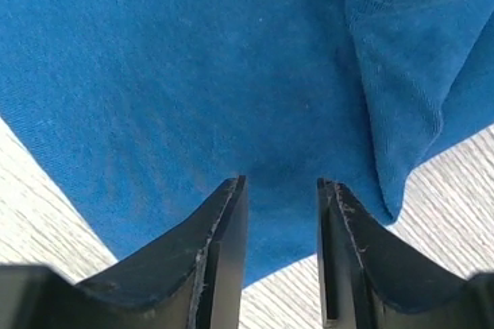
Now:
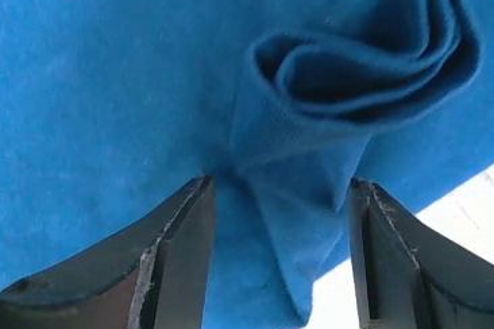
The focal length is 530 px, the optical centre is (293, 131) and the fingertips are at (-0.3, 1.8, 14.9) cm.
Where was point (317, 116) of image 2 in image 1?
out of view
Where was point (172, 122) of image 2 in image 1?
out of view
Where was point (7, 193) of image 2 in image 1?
[130, 29]
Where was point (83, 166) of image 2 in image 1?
[202, 13]
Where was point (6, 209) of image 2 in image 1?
[126, 47]
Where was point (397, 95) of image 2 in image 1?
out of view
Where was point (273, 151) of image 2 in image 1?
out of view
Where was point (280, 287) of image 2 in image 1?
[372, 180]
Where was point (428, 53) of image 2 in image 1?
out of view
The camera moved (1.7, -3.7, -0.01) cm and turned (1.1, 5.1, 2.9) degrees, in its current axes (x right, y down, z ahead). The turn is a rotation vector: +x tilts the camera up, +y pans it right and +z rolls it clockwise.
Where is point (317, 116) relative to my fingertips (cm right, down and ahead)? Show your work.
Match in image 1: out of view, so can't triangulate
Depth by eye ≈ 12.3 cm
Right of the camera = (x − centre x) × depth / focal length = (317 − 293) × 12.3 / 530 = 0.6 cm
Down from the camera = (y − centre y) × depth / focal length = (116 − 131) × 12.3 / 530 = -0.3 cm
From the fingertips = (right, down, depth) − fingertips = (0.6, -0.3, 12.3) − (-0.3, 1.8, 14.9) = (0.9, -2.1, -2.6) cm
Would the fingertips close on that exact spot? no
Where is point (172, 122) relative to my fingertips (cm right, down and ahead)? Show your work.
Match in image 1: out of view, so can't triangulate
Depth by eye ≈ 13.5 cm
Right of the camera = (x − centre x) × depth / focal length = (172 − 293) × 13.5 / 530 = -3.1 cm
Down from the camera = (y − centre y) × depth / focal length = (122 − 131) × 13.5 / 530 = -0.2 cm
From the fingertips = (right, down, depth) − fingertips = (-3.1, -0.2, 13.5) − (-0.3, 1.8, 14.9) = (-2.8, -2.0, -1.4) cm
Would the fingertips close on that exact spot? no
